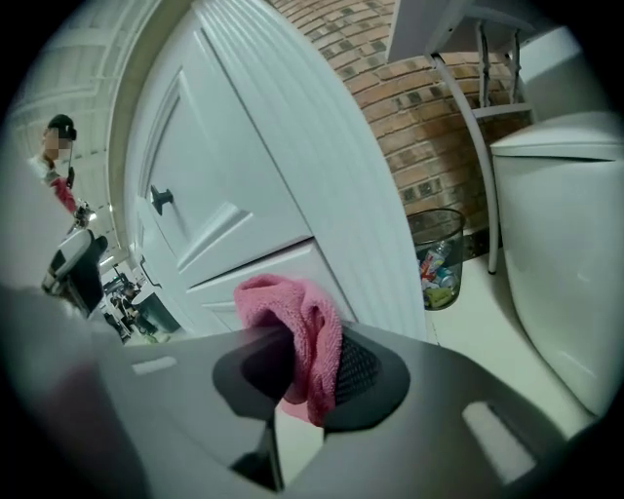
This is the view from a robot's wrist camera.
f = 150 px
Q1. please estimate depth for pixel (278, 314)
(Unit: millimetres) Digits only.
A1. 88

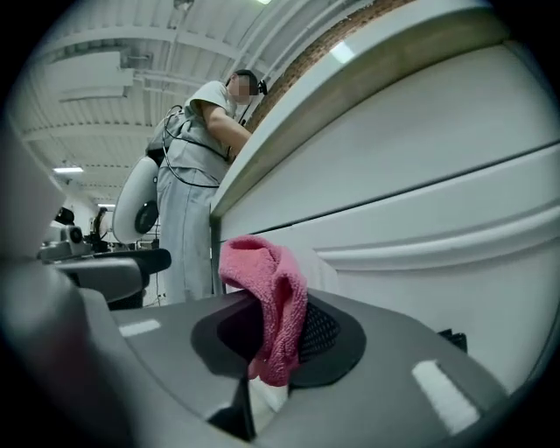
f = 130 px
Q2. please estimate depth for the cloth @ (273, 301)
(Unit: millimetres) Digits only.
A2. 82

